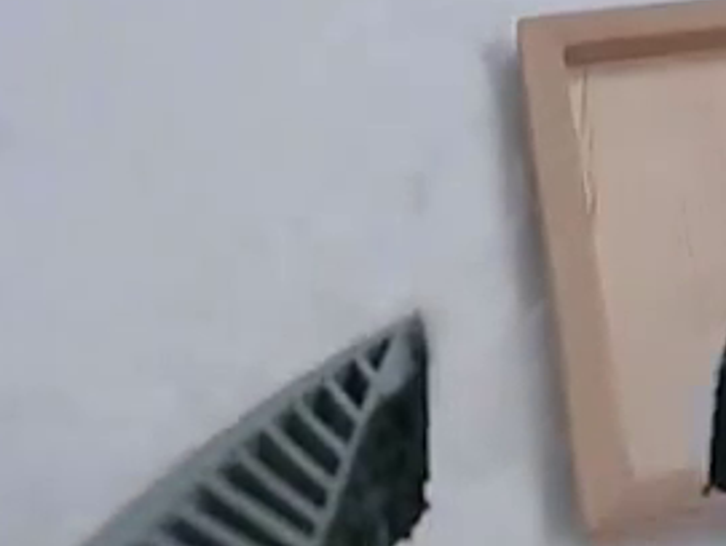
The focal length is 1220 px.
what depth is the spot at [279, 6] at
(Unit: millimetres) 269
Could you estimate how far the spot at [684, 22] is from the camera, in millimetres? 250
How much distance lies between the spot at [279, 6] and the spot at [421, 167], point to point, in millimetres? 55
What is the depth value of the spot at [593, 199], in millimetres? 237
